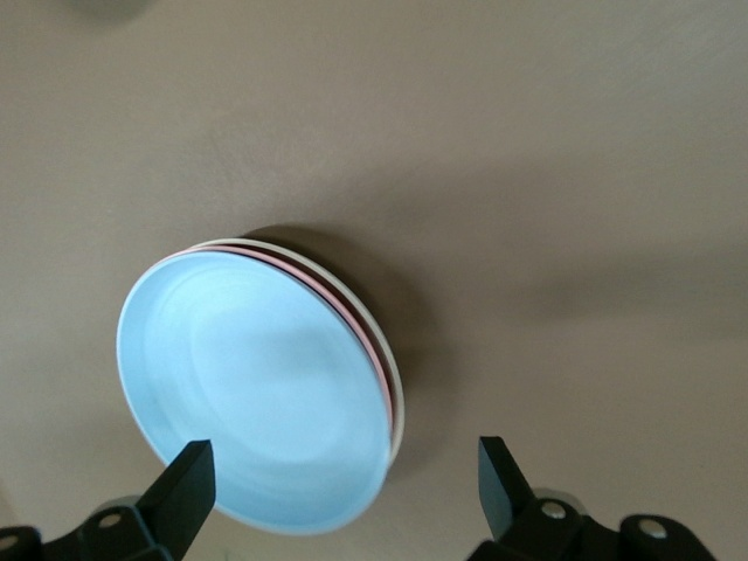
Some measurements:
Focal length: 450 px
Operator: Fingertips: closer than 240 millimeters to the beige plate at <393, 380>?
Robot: yes
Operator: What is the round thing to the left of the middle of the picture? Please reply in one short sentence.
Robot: It is a stack of shallow round plates with a light blue one on top.
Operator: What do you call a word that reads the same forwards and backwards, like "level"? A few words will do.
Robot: A palindrome
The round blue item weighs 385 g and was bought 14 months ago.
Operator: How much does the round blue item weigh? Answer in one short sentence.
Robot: The round blue item weighs 385 g.
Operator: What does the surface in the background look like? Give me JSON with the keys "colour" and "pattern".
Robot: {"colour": "greyish beige", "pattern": "plain"}
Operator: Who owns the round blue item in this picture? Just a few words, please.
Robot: Can't tell from the photo.
